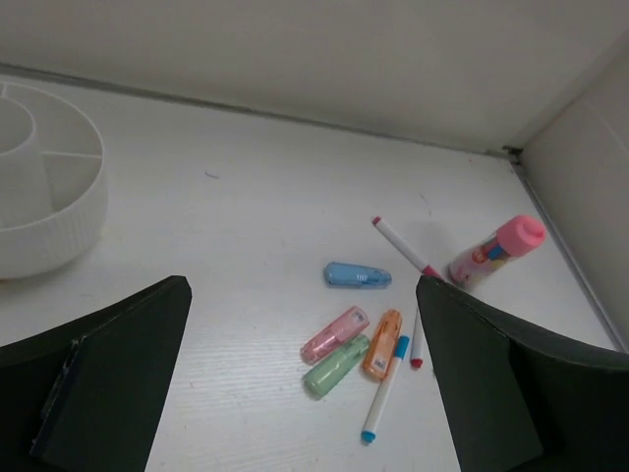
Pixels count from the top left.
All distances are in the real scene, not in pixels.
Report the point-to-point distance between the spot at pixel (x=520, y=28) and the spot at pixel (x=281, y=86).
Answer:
35.6 centimetres.
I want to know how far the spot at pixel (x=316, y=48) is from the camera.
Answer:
52.1 centimetres.
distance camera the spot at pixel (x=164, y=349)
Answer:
12.6 centimetres.
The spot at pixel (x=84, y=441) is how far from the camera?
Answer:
8.4 centimetres.
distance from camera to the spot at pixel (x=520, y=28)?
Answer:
55.0 centimetres.
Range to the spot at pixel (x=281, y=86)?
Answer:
56.1 centimetres.
